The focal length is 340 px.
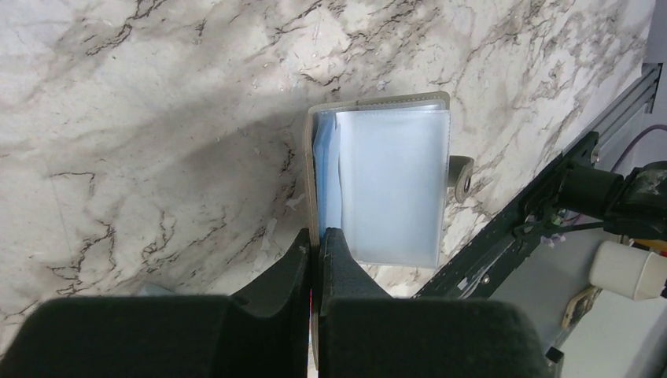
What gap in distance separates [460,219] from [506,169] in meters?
0.08

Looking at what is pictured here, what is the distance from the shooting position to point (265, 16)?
175 mm

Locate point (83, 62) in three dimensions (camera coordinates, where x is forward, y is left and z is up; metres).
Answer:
(0.138, 0.104, 0.054)

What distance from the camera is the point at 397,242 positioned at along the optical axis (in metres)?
0.20

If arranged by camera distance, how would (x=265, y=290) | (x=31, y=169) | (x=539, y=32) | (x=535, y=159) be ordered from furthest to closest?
1. (x=535, y=159)
2. (x=539, y=32)
3. (x=31, y=169)
4. (x=265, y=290)

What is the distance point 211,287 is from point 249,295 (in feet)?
0.48

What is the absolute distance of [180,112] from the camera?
16.6cm

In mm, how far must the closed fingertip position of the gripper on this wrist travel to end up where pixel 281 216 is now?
77

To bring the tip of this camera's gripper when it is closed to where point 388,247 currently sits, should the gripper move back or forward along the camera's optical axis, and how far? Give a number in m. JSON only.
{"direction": "forward", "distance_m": 0.054}

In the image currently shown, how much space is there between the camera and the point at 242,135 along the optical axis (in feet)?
0.62

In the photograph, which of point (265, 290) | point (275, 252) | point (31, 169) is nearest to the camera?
point (265, 290)

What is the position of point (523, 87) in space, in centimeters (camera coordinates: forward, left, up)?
(34.6, -19.1, 10.9)

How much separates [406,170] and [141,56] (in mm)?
139

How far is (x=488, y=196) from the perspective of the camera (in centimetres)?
37.4

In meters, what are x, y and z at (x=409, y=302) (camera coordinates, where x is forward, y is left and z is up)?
(0.034, -0.007, -0.011)

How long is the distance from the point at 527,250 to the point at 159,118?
491 millimetres

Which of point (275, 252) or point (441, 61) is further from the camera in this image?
point (441, 61)

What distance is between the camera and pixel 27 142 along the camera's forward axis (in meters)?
0.14

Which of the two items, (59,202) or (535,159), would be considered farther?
(535,159)

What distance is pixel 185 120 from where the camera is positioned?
0.551ft

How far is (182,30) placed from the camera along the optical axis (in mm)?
155

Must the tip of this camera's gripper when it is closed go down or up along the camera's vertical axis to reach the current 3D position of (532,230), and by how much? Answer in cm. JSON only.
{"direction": "down", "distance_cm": 3.1}

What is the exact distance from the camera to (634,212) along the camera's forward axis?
0.38m

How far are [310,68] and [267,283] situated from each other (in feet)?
0.49

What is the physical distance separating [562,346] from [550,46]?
30.52 inches

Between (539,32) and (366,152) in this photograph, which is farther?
(539,32)

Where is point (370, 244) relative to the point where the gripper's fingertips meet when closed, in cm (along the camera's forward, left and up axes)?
(5.5, -2.8, -1.2)
